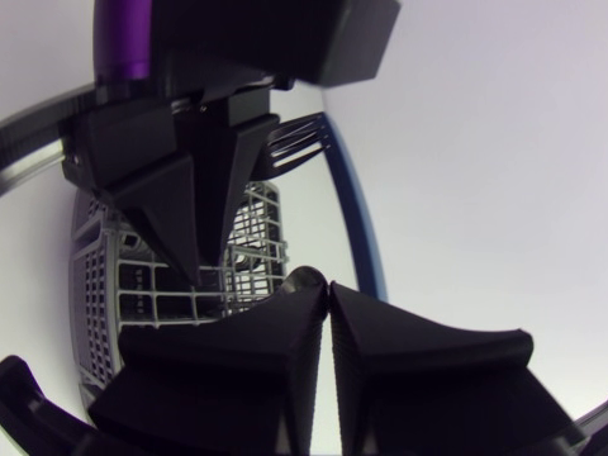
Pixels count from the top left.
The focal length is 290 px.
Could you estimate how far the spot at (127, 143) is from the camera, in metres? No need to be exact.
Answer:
0.07 m
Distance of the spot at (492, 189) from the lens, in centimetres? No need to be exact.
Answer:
56 cm
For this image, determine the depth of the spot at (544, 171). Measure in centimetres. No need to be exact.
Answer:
49 cm
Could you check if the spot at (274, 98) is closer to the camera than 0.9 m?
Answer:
yes
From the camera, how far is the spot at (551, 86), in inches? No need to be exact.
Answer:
18 in
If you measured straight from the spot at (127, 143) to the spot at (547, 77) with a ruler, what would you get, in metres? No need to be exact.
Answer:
0.88 m
